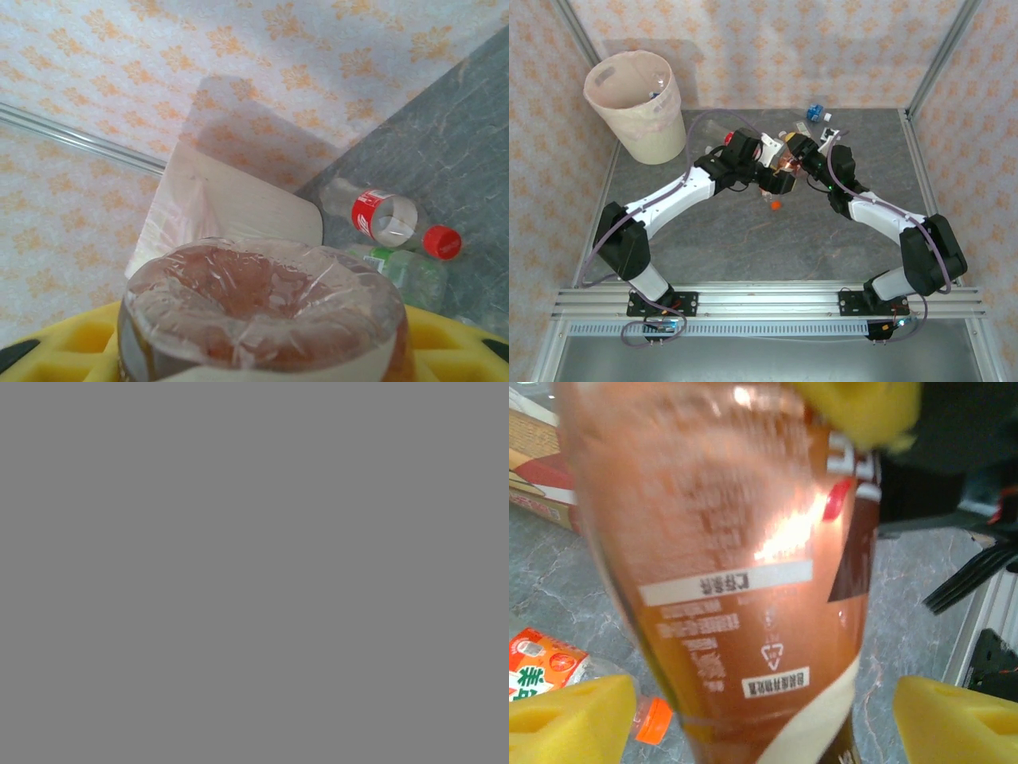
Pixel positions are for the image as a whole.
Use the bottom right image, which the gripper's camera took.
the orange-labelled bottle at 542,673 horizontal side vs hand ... Left
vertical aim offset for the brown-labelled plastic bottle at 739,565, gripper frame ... 2.1 in up
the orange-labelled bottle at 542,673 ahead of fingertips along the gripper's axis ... 2.8 in
